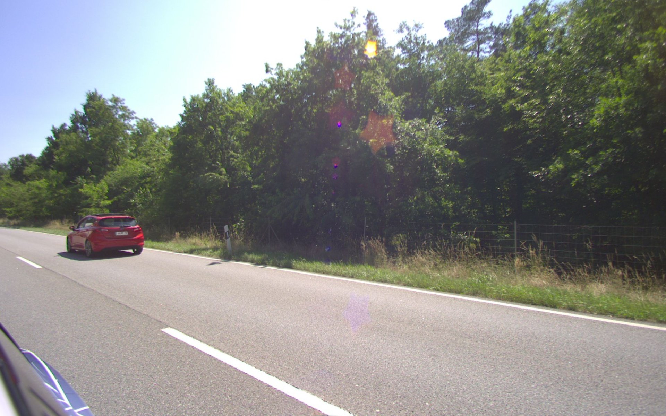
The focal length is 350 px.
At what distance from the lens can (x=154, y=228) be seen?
1084 centimetres

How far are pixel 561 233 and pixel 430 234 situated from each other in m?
4.61

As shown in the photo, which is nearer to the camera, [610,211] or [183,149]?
[610,211]

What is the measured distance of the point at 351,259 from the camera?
9951 mm

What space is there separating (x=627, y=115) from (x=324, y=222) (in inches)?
375

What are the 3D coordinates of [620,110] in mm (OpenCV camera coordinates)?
(7573, -2424, 8953)

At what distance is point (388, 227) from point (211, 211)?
45.0 ft

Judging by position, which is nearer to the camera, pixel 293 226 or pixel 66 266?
pixel 66 266

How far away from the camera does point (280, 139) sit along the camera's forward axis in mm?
19319

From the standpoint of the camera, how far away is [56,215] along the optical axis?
42.3 metres

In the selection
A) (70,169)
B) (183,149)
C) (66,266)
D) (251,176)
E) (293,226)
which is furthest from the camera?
(70,169)

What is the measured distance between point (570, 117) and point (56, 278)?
15.4 meters

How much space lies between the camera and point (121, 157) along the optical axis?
58678 mm

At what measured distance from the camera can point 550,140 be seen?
543 inches

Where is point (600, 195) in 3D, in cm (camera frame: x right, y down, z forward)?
(907, -36, 1151)

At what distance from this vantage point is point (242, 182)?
71.2 feet

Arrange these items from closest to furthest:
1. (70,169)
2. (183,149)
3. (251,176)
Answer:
(251,176) < (183,149) < (70,169)

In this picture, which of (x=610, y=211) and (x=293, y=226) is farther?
(x=293, y=226)

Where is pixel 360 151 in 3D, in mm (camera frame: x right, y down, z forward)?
(1298, -2126, 13622)

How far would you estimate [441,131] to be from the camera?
43.0 ft

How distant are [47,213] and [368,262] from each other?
49.5 metres

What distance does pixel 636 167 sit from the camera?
917 cm

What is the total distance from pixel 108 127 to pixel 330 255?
50581 millimetres
